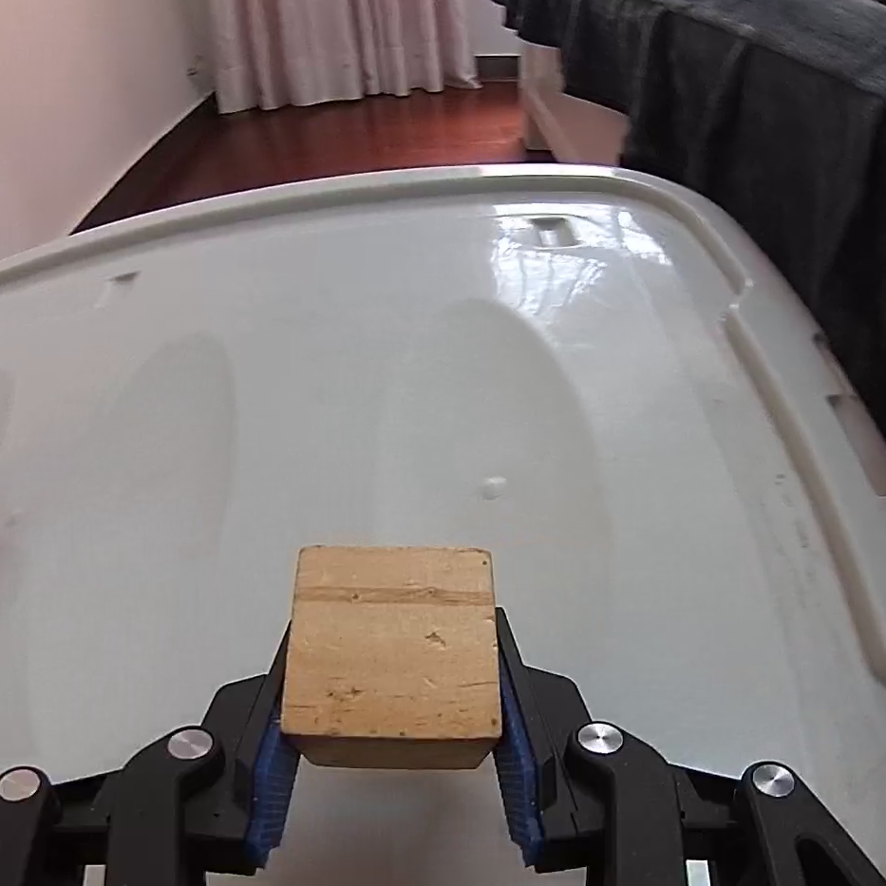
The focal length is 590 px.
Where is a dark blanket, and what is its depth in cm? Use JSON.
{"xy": [716, 61], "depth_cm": 23.2}
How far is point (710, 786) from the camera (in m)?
0.068
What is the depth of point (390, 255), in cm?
25.7
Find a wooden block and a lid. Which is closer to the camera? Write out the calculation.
Wooden block: at (394, 631), depth ≈ 9.3 cm
Lid: at (563, 369), depth ≈ 20.0 cm
Depths: 9.3 < 20.0
Closer: wooden block
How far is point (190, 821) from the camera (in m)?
0.063
